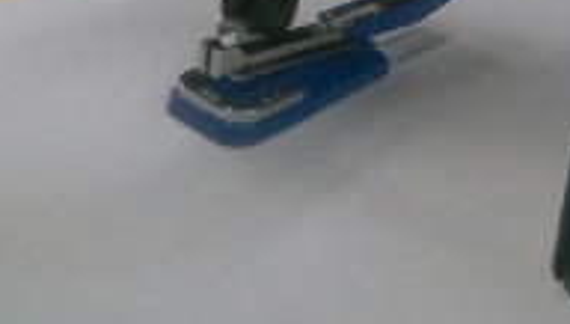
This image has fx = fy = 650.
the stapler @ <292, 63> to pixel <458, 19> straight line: 19.6 cm
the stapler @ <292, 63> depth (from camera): 33.1 cm
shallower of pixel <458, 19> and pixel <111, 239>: pixel <111, 239>
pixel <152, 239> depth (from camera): 24.3 cm
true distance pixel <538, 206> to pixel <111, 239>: 18.0 cm
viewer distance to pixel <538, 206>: 29.2 cm
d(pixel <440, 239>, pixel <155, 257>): 11.2 cm
